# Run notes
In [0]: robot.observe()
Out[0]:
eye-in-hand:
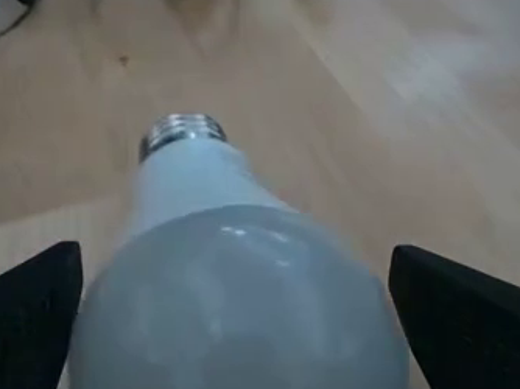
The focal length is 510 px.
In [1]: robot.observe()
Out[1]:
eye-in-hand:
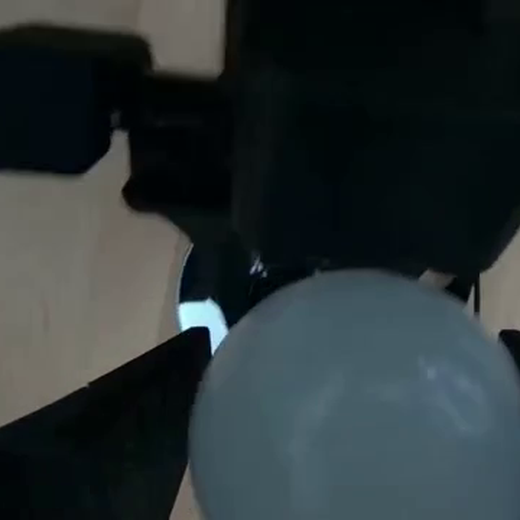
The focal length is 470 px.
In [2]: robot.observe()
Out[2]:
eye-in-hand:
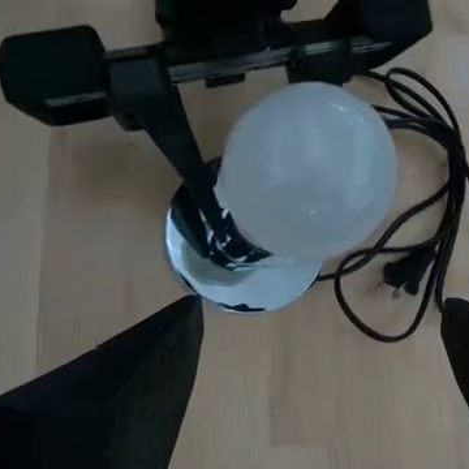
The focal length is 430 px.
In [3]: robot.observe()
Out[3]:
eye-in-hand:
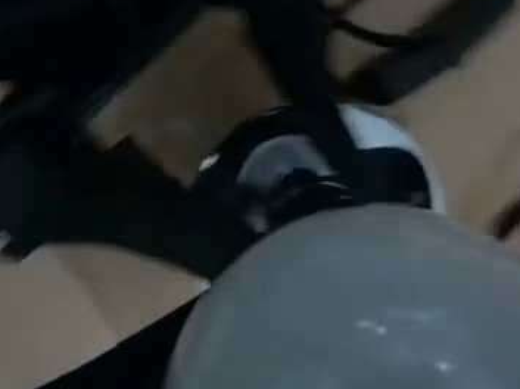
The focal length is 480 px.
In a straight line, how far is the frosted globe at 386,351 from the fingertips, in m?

0.050 metres

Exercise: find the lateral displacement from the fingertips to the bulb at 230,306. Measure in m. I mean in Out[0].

0.004 metres left

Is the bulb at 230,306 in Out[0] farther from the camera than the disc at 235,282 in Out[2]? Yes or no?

No

